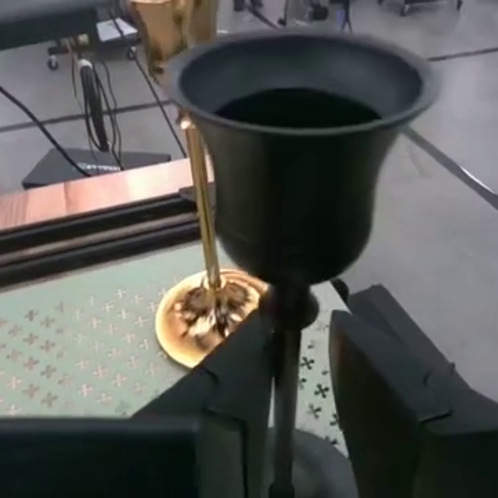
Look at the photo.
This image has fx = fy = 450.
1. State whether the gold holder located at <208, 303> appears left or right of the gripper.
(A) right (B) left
(B)
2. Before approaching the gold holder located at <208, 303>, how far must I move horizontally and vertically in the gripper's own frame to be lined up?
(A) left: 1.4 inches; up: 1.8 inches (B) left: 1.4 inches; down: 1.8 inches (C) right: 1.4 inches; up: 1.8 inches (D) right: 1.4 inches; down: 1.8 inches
(B)
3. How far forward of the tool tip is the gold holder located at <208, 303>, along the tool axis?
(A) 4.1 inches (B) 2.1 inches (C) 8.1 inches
(A)
